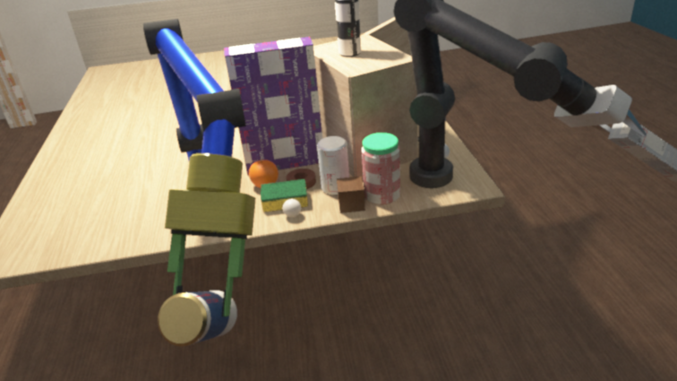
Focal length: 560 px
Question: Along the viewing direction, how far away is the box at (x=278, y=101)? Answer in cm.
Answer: 129 cm

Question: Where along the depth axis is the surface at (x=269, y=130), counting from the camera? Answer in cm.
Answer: 133 cm

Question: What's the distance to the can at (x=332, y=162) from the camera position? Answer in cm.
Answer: 122 cm

